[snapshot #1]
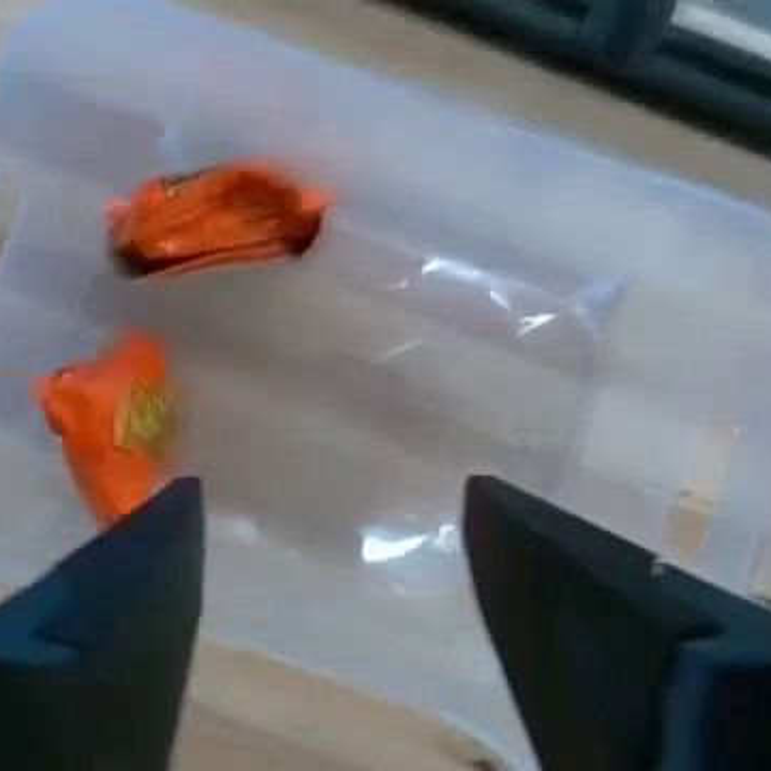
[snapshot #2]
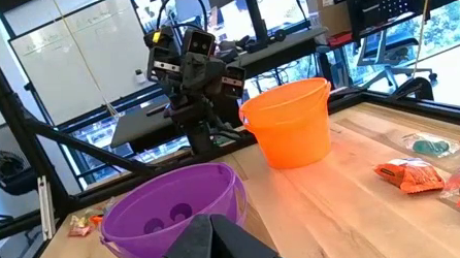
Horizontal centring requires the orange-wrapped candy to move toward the left.
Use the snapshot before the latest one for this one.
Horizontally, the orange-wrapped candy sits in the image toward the left.
